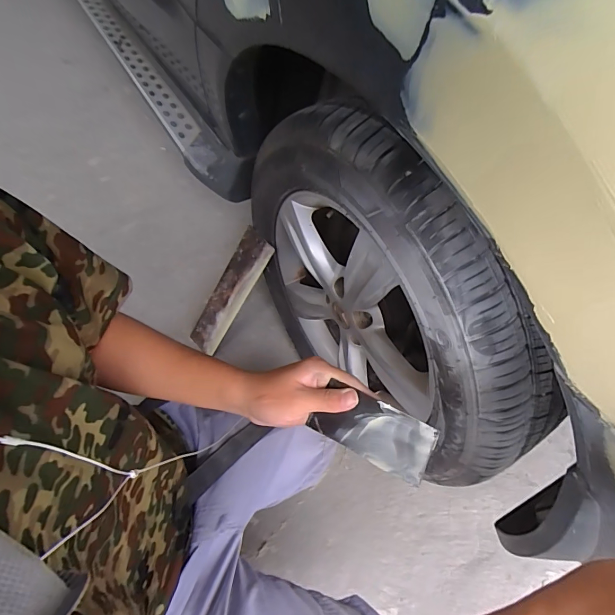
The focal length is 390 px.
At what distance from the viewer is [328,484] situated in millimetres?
878

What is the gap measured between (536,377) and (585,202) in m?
0.283

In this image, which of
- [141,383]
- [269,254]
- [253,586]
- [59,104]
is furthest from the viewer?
[59,104]

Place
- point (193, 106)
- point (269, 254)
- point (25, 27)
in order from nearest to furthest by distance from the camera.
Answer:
point (269, 254), point (193, 106), point (25, 27)

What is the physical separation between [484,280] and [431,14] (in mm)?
252

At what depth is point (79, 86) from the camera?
1.517 meters

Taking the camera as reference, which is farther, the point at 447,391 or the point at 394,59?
the point at 447,391

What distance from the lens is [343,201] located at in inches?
20.16

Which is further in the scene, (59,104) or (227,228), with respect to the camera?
(59,104)

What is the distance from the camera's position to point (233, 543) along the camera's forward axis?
563 mm

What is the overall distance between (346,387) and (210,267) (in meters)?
0.857

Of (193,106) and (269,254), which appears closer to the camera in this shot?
(269,254)

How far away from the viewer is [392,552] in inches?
32.09

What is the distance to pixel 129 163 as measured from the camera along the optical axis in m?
1.352

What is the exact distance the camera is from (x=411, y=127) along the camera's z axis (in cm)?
29.6

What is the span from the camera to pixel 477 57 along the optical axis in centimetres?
22.8

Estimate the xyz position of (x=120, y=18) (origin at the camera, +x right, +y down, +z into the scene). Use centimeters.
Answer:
(-54.5, -84.1, 113.9)

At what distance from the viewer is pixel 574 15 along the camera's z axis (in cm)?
18.6

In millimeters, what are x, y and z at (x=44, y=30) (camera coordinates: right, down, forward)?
(-1111, -1169, 1654)

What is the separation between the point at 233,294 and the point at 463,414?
22.95 inches

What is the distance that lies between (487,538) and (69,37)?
223.3cm

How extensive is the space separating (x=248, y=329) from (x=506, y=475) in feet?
2.315

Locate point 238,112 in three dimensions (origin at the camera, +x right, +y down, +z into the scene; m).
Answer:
(-0.126, -0.356, 0.714)
